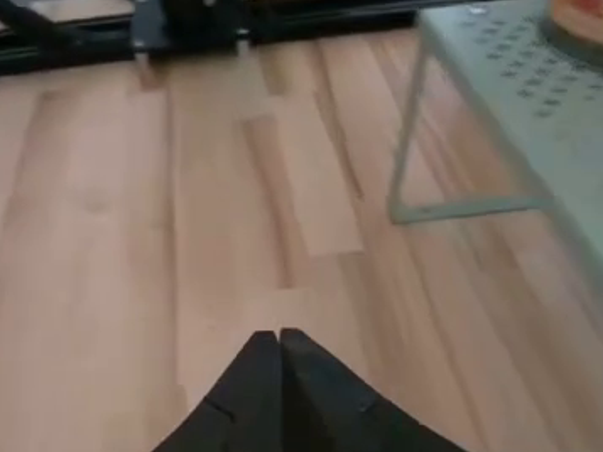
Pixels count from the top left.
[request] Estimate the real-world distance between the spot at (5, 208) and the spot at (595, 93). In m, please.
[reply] ~0.403 m
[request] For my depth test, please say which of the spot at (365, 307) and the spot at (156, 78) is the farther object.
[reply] The more distant is the spot at (156, 78).
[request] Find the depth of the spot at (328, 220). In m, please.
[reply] It's about 0.416 m away.
